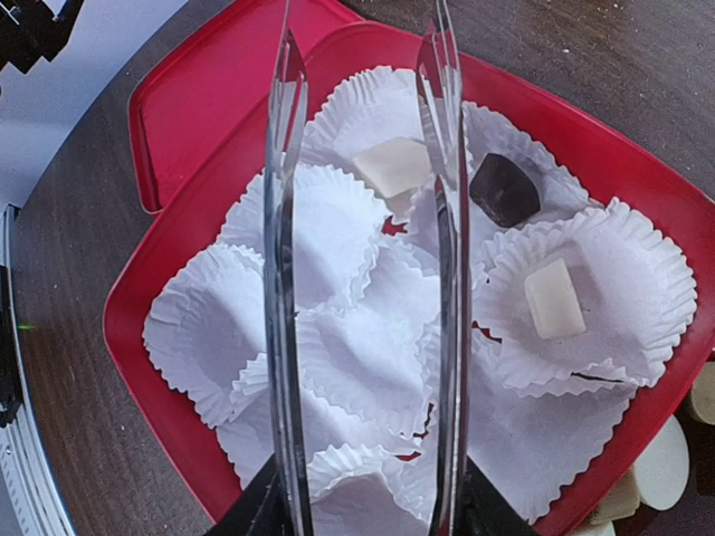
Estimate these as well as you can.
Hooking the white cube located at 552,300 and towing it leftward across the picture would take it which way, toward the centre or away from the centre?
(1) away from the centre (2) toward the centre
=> 2
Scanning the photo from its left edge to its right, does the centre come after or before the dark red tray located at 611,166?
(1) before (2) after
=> 1
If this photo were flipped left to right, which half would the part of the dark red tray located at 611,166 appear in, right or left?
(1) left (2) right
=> 1
